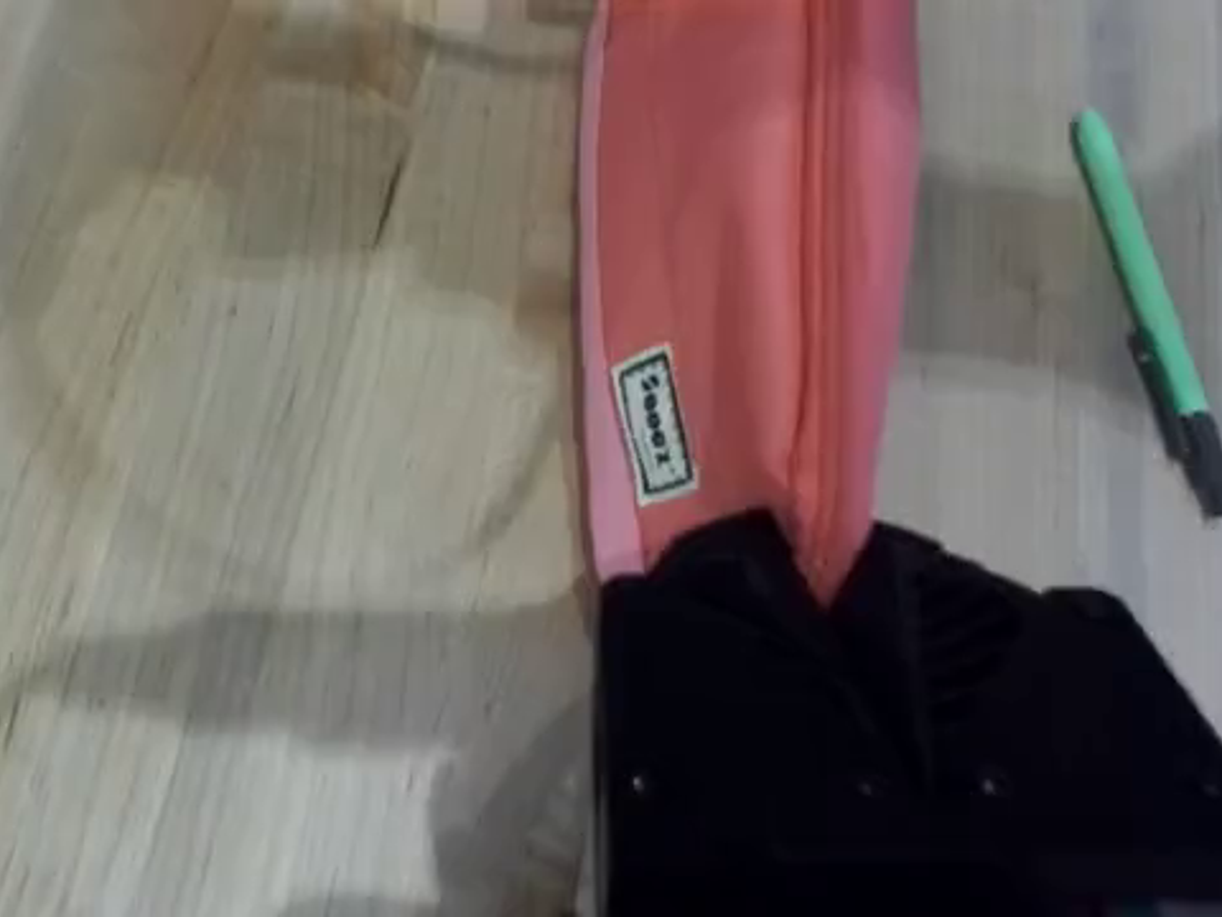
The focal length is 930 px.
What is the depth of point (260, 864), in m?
0.228
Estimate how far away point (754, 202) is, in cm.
20.6
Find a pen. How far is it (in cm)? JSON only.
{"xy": [1162, 357], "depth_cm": 30.0}
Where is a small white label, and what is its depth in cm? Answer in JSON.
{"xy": [647, 403], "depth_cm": 23.0}
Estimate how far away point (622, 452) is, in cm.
23.7
